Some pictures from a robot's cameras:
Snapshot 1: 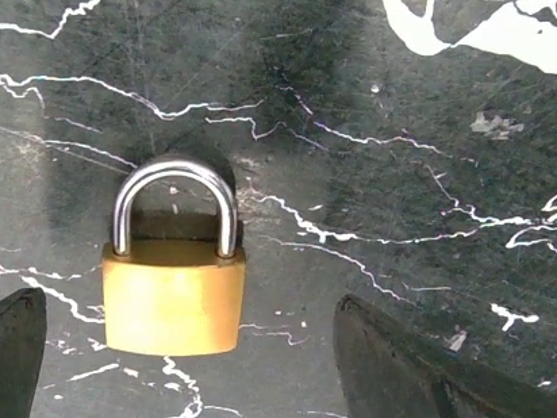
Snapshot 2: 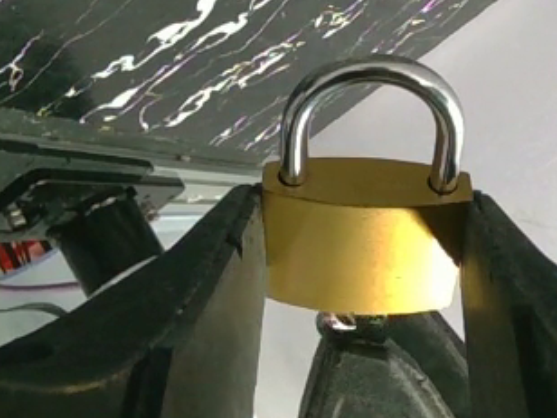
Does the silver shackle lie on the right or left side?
Right
